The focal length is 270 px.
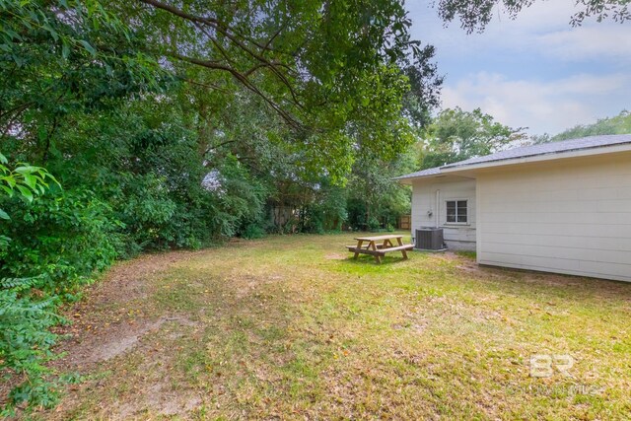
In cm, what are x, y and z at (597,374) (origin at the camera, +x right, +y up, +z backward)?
(227, -131, -216)

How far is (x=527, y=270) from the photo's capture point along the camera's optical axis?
5.76 meters

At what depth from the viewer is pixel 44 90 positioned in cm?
315

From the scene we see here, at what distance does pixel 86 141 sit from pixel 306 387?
479 cm

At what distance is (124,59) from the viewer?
2.62 m

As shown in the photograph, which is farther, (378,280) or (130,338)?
(378,280)

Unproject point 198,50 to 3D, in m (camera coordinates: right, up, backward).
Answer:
(-2.30, 3.15, -5.32)

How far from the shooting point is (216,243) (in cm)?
970

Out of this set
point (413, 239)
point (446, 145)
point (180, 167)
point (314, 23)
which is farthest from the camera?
point (446, 145)

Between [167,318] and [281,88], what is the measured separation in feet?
13.1

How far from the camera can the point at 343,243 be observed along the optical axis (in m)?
10.9

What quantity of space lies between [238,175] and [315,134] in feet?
17.2

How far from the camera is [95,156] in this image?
4.16 meters

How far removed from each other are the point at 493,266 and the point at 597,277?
168cm

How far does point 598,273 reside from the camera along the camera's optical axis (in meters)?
4.94

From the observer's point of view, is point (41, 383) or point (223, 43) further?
point (223, 43)

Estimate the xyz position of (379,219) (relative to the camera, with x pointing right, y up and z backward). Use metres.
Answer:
(4.17, -0.58, -17.69)

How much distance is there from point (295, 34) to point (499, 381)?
4.55 m

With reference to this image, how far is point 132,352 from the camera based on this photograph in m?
2.59

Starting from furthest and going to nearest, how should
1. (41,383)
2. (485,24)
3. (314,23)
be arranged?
1. (485,24)
2. (314,23)
3. (41,383)

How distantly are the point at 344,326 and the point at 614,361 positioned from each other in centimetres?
238

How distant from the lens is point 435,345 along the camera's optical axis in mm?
2629

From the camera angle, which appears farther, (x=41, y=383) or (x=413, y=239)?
(x=413, y=239)
